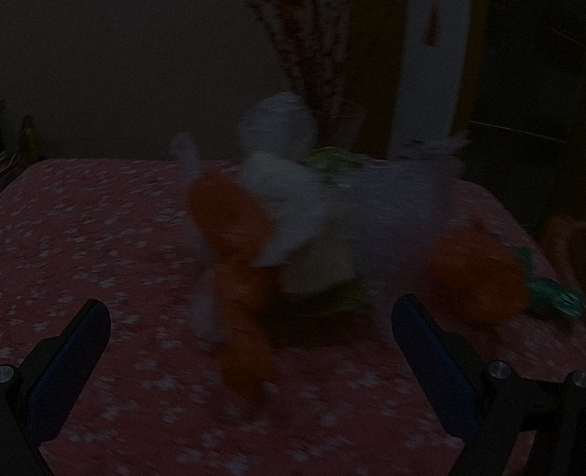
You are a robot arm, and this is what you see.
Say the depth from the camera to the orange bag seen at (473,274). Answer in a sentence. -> The distance between the camera and the orange bag seen at (473,274) comes out to 8.2 inches.
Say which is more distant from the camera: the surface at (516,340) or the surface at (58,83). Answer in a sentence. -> From the camera's viewpoint, the farther of the surface at (516,340) and the surface at (58,83) is the surface at (58,83).
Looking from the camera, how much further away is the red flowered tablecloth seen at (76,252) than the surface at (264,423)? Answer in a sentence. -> In this image, the red flowered tablecloth seen at (76,252) is behind the surface at (264,423) by roughly 3.5 inches.
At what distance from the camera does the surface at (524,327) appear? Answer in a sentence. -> The z-distance from the camera to the surface at (524,327) is 9.9 inches.
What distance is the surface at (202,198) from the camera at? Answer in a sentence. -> The distance between the camera and the surface at (202,198) comes out to 8.4 inches.
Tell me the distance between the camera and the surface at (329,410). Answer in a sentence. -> The surface at (329,410) appears at a camera distance of 7.6 inches.
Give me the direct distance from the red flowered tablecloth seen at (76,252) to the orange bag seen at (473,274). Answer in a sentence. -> The red flowered tablecloth seen at (76,252) and the orange bag seen at (473,274) are 12.9 inches apart.
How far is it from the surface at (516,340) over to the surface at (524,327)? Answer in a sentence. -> The straight-line distance between the surface at (516,340) and the surface at (524,327) is 0.9 inches.
